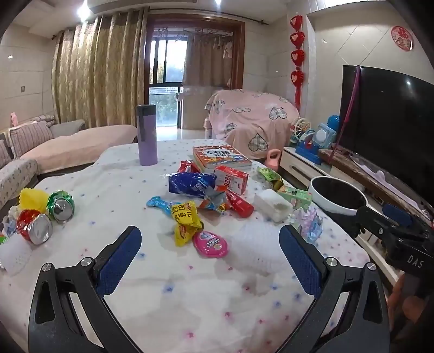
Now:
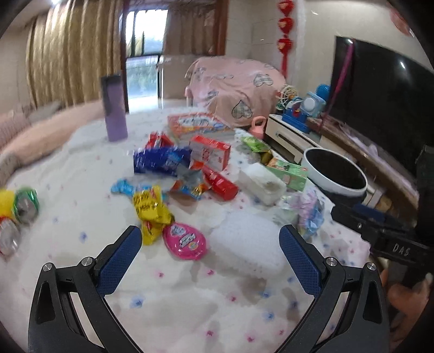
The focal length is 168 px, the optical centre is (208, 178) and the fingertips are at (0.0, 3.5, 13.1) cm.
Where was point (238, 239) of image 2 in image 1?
[253, 244]
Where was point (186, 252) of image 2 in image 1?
[212, 251]
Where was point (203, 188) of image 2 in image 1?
[225, 206]
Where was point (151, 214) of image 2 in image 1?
[187, 220]
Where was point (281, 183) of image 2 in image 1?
[288, 204]
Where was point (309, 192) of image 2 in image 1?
[310, 209]
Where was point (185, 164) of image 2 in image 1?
[211, 187]
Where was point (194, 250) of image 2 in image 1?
[219, 250]
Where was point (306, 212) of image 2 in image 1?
[306, 223]
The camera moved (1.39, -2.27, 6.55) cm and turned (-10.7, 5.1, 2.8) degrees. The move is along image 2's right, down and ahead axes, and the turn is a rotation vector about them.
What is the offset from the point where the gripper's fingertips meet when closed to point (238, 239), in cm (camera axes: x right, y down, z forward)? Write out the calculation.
Same point in image 1: (253, 244)
Lens distortion: small
Without the rotation = (253, 244) rotated by (10.7, -5.1, -2.8) degrees = (238, 207)
Shift in y = 207 - 239 = -32 px
Pixels from centre = 207 - 178 = 29 px
Depth = (focal length * move down - pixels from centre * move ahead) / shift = (168 * (-2.27) - 29 * 6.55) / (-32) = (-381.36 - 189.95) / (-32) = -571.31 / (-32) = 17.9 cm
Right of the camera ~ 3.4 cm
Down from the camera ~ 6.9 cm
From the fingertips = (right, down, depth) - fingertips = (3.4, 6.9, 17.9) - (0.0, 3.5, 13.1) = (3.4, 3.4, 4.8) cm
Between the fingers? no
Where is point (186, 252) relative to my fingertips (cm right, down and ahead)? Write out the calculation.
Same point in image 1: (212, 251)
Lens distortion: small
Without the rotation = (212, 251) rotated by (10.7, -5.1, -2.8) degrees = (200, 216)
Shift in y = 216 - 252 = -36 px
Pixels from centre = 216 - 178 = 38 px
Depth = (focal length * move down - pixels from centre * move ahead) / shift = (168 * (-2.27) - 38 * 6.55) / (-36) = (-381.36 - 248.9) / (-36) = -630.26 / (-36) = 17.5 cm
Right of the camera ~ -2.5 cm
Down from the camera ~ 8.3 cm
From the fingertips = (right, down, depth) - fingertips = (-2.5, 8.3, 17.5) - (0.0, 3.5, 13.1) = (-2.5, 4.8, 4.4) cm
Between the fingers? no
